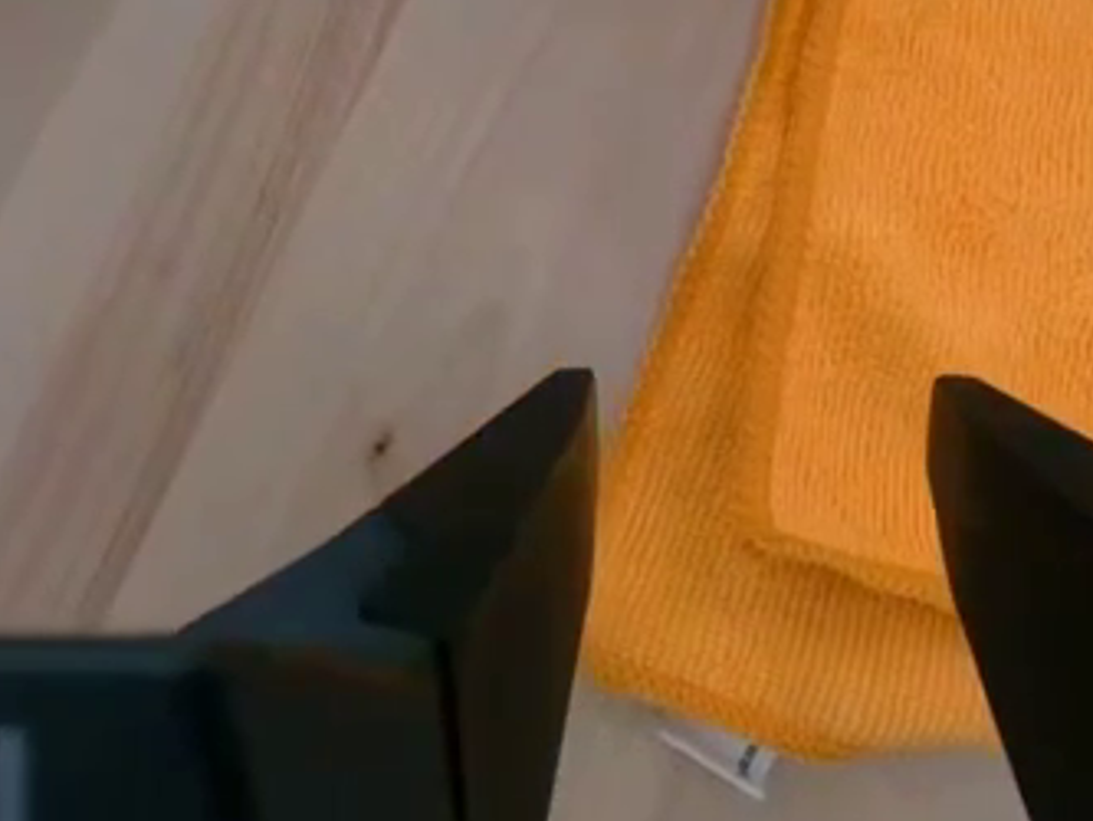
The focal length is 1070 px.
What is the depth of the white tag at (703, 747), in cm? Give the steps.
Physical size ≈ 2.0 cm
Edges: (660, 728), (765, 775)
Apparent size = √((765 - 660)² + (775 - 728)²) = 115 px
Depth = focal length × physical size / apparent size = 1070 × 2.0 / 115 = 18.6 cm
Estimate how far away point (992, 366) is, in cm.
19.1
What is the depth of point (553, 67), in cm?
19.8
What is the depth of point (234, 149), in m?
0.188
